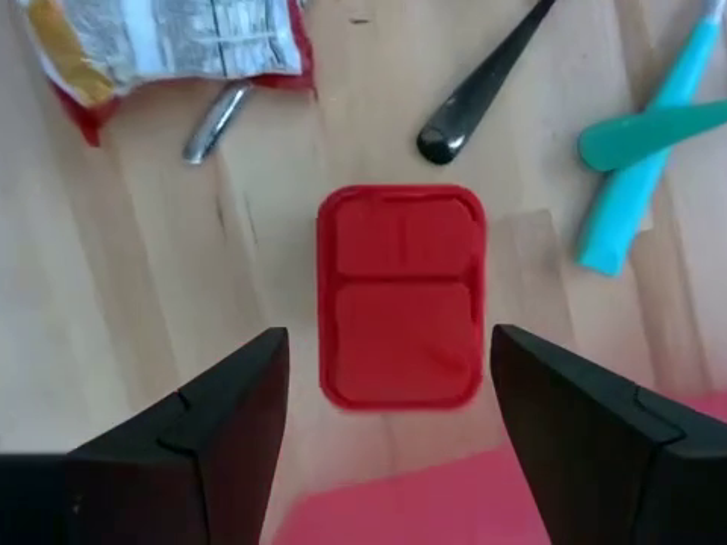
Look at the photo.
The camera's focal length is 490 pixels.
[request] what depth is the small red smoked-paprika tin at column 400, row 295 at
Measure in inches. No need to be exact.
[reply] Measured from the camera, the small red smoked-paprika tin at column 400, row 295 is 5 inches away.
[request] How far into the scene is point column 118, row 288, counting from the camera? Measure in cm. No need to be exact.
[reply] The distance from the camera to point column 118, row 288 is 22 centimetres.
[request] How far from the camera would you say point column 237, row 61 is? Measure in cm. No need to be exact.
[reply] In camera coordinates, point column 237, row 61 has a depth of 18 centimetres.
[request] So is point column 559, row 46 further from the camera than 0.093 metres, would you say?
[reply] yes
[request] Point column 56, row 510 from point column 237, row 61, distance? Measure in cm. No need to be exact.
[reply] The straight-line distance between point column 56, row 510 and point column 237, row 61 is 18 centimetres.
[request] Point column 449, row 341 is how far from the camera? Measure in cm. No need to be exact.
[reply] The range from the camera to point column 449, row 341 is 14 centimetres.
